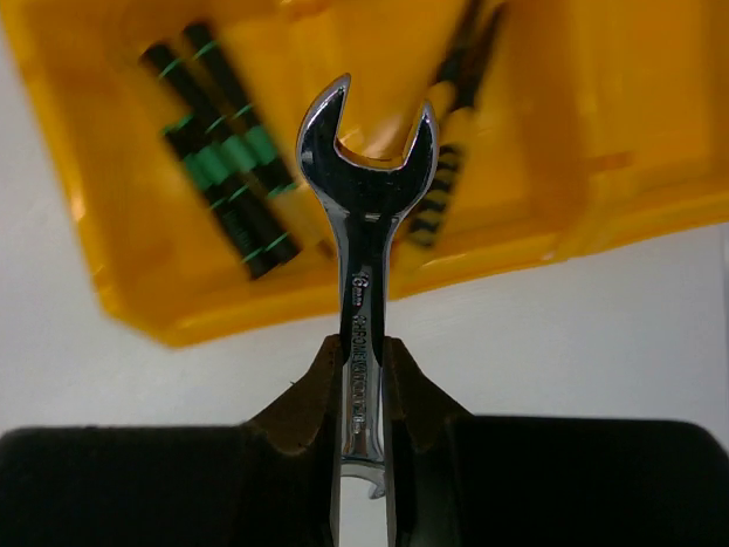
Any idea how far the tray seen at (596, 109) is from the wrench seen at (364, 227), in centimetres?
Approximately 15.0 cm.

The wrench seen at (364, 227) is how far from the camera, in centimetres?
12.0 cm, roughly.

What's the depth of point (566, 216) in this frame, in centimetres?
23.5 cm, roughly.

